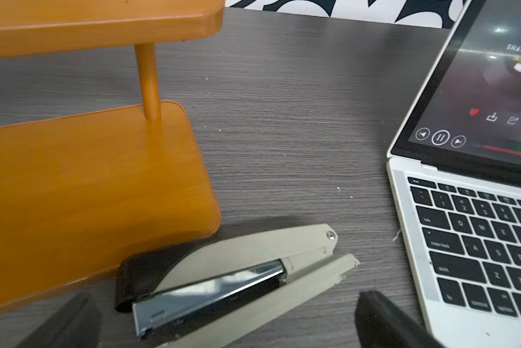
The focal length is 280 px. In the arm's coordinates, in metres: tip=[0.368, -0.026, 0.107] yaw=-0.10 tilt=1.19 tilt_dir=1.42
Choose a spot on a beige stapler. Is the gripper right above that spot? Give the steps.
Beige stapler: at (230, 291)
Going straight down, the gripper lands at: (208, 341)
Error right in the image: about 0.013 m
Error up in the image: about 0.024 m
Image right, in the arm's axes = (cos(yaw), sin(yaw)) = (cos(-0.10), sin(-0.10)) = (0.995, -0.100)
Image up, in the arm's axes = (-sin(yaw), cos(yaw)) = (0.100, 0.995)
Move = error right * image right + error up * image up = 0.013 * (0.995, -0.100) + 0.024 * (0.100, 0.995) = (0.015, 0.023) m
New position = tip + move = (0.368, -0.026) + (0.015, 0.023) = (0.383, -0.003) m
Distance to move = sqrt(0.015^2 + 0.023^2) = 0.027 m
Lined up (within 0.02 m)? 0.027 >= 0.02, so no
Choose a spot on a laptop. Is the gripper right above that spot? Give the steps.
Laptop: at (505, 257)
Going straight down, the gripper lands at: (208, 341)
Error right in the image: about 0.242 m
Error up in the image: about 0.061 m
Image right, in the arm's axes = (cos(yaw), sin(yaw)) = (cos(-0.10), sin(-0.10)) = (0.995, -0.100)
Image up, in the arm's axes = (-sin(yaw), cos(yaw)) = (0.100, 0.995)
Move = error right * image right + error up * image up = 0.242 * (0.995, -0.100) + 0.061 * (0.100, 0.995) = (0.247, 0.036) m
New position = tip + move = (0.368, -0.026) + (0.247, 0.036) = (0.615, 0.010) m
Distance to move = sqrt(0.247^2 + 0.036^2) = 0.250 m
Lined up (within 0.02 m)? 0.250 >= 0.02, so no
